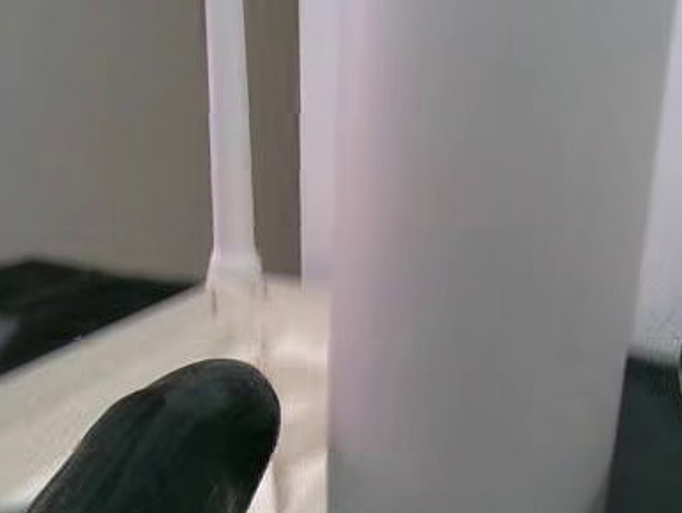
the surface at x=589, y=508 camera depth (m) = 0.079
viewer distance to the surface at x=447, y=76 (m) = 0.073
measured depth of the surface at x=409, y=161 (m) = 0.075
range the surface at x=550, y=140 to the surface at x=447, y=76 (m) = 0.012
